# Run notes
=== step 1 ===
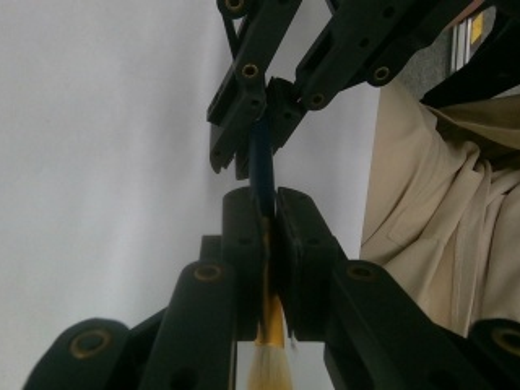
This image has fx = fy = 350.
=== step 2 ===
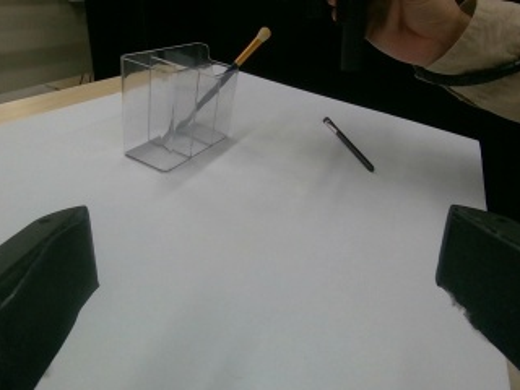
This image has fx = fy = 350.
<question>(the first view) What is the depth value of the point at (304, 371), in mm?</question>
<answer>192</answer>
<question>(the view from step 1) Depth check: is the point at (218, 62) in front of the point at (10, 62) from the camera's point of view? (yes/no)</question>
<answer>no</answer>
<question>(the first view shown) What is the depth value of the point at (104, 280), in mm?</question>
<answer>156</answer>
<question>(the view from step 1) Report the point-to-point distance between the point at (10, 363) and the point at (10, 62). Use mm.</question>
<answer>131</answer>
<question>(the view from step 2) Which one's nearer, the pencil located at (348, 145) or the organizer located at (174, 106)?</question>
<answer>organizer</answer>
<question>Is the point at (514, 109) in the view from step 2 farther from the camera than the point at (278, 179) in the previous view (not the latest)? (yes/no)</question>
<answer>yes</answer>
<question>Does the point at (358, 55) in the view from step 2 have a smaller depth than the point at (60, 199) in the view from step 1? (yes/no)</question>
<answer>no</answer>
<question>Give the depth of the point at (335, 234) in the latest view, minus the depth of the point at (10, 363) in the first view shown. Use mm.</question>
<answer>182</answer>
